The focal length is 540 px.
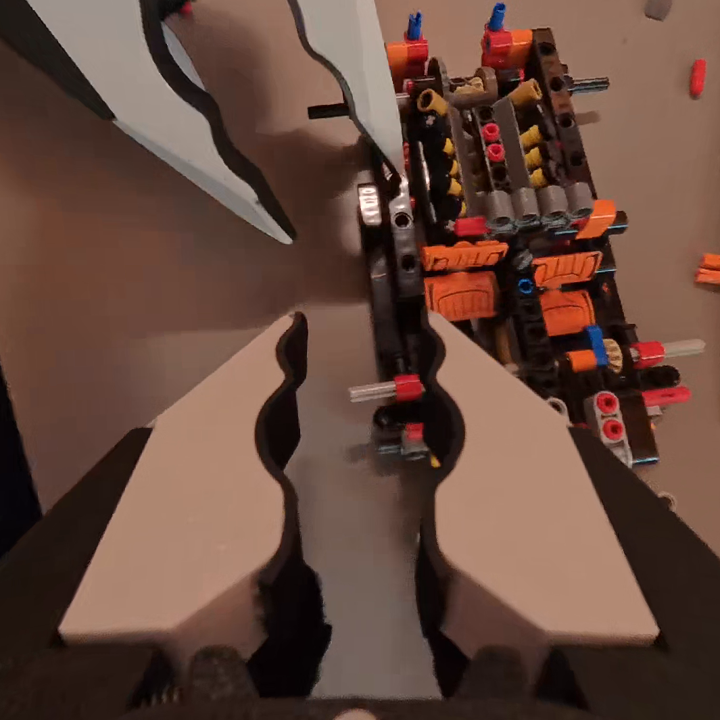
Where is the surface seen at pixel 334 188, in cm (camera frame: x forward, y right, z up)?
(22.1, -1.0, 6.8)

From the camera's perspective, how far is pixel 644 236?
0.21m

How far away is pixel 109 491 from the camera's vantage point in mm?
80

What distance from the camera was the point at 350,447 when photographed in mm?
194

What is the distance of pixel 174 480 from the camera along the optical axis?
8.2cm

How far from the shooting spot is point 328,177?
22.2cm

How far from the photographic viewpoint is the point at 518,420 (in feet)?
0.31

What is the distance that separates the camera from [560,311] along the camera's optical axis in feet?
0.59

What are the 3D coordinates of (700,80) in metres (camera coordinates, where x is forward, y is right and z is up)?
(0.226, 0.140, 0.115)

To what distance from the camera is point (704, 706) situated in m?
0.06

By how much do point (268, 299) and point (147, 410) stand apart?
0.06 m

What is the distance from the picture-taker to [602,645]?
0.201ft

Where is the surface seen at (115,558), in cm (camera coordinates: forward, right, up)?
(7.0, -3.2, -2.6)
